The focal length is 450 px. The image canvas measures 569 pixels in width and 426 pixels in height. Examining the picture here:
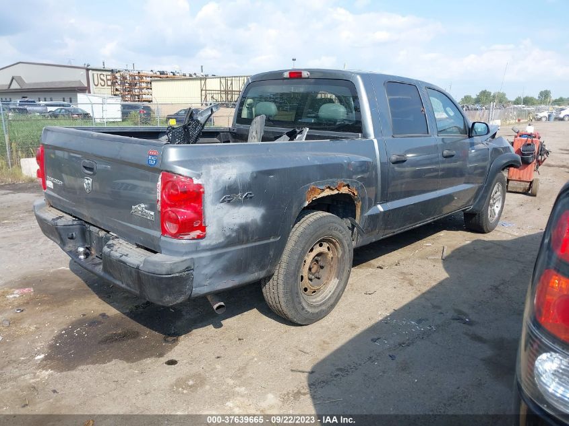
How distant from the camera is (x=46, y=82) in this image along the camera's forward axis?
57758 mm

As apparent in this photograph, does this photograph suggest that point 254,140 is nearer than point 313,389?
No

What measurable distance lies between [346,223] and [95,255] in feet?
6.90

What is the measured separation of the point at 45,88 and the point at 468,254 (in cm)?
5578

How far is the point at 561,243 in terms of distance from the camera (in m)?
1.47

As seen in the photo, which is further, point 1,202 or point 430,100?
point 1,202

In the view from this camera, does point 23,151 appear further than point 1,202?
Yes

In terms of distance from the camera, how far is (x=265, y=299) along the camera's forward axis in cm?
357

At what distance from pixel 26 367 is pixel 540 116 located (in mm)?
47211

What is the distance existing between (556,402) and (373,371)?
1.82m

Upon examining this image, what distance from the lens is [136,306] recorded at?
4089mm

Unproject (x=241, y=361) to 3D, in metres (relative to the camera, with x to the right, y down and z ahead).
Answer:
(-0.31, 1.08, 3.23)

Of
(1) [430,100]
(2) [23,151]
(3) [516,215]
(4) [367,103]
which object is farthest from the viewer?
(2) [23,151]

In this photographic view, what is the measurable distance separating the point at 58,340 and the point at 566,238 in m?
3.50

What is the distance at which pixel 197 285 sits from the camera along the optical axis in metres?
2.85

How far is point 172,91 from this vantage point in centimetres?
3996

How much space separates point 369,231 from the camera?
4.19 meters

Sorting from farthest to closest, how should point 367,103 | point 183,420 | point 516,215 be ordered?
point 516,215 → point 367,103 → point 183,420

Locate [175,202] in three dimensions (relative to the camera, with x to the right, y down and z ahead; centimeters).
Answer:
(-66, -7, 271)

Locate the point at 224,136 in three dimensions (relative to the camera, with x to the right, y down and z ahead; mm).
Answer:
(-698, -891, 5238)

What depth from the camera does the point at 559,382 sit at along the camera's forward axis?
4.53 ft

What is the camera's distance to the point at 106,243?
327cm

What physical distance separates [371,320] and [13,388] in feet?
8.83
